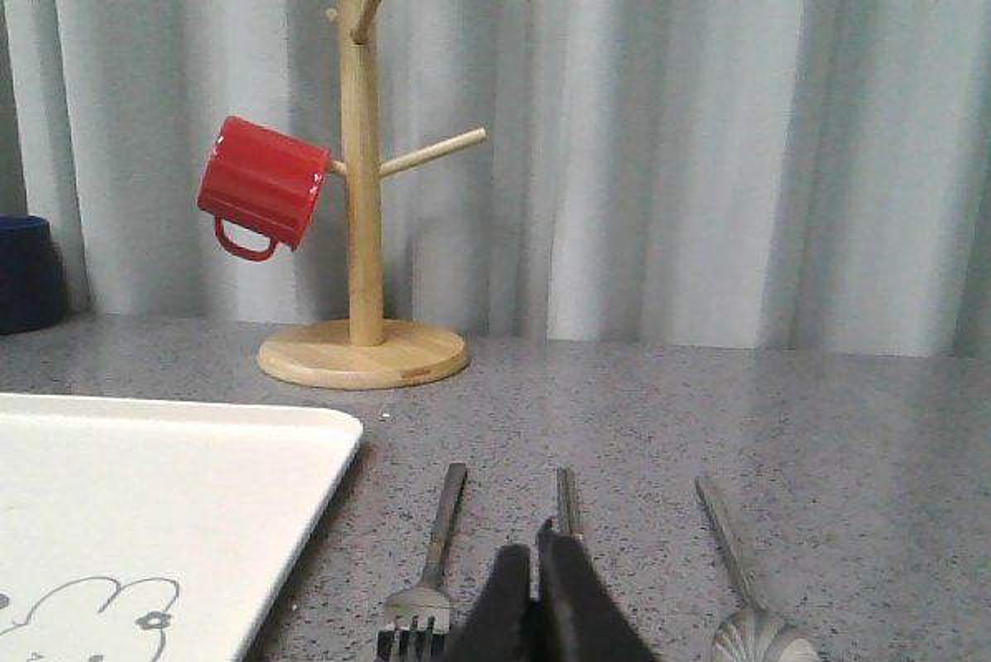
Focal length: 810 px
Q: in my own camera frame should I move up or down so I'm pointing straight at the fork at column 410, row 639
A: down
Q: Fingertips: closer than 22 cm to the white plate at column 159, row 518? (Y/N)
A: N
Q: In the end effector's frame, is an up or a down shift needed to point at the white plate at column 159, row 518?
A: down
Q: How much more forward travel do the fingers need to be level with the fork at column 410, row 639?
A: 12.4 cm
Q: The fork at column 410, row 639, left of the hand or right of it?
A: left
